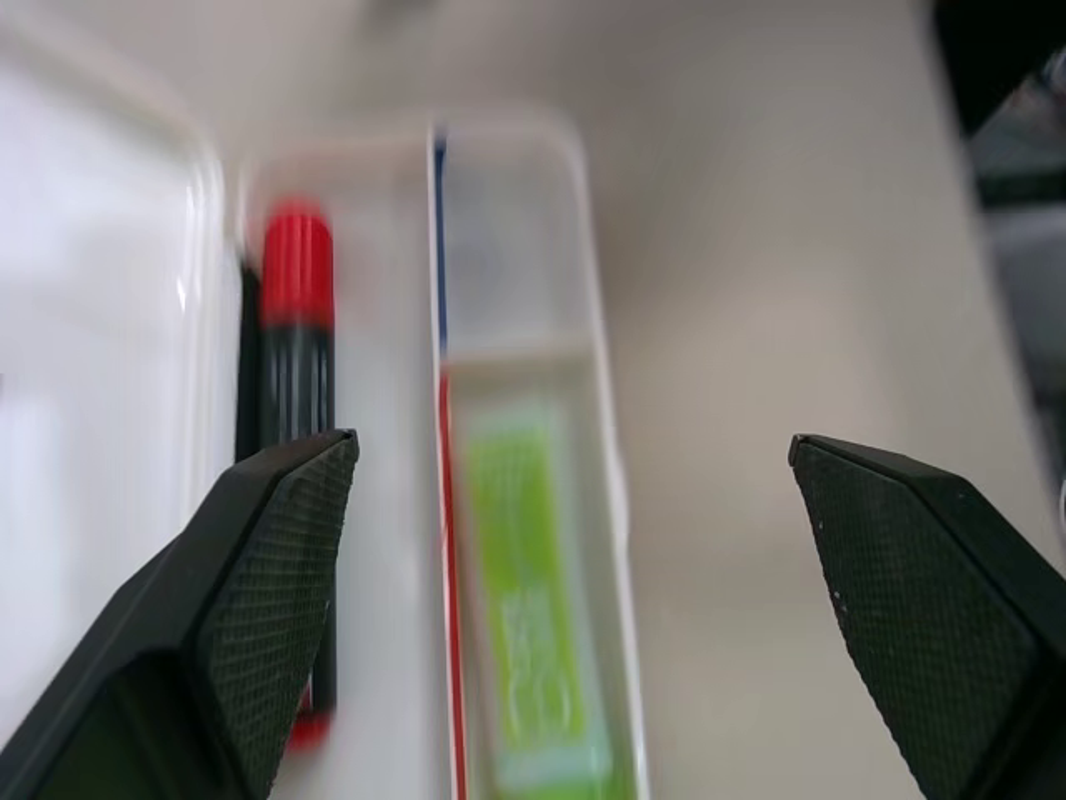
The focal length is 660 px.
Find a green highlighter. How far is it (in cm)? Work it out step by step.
Location: (538, 692)
Opposite edges: (472, 617), (586, 599)
Size in the image = sqrt((586 - 472)^2 + (617 - 599)^2) = 115 px
Actual size: about 2.6 cm
Distance from the camera = focal length * actual size / size in the image = 660 * 2.6 / 115 = 14.9 cm
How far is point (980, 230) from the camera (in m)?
0.17
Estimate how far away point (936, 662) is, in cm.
6.8
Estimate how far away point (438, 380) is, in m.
0.17
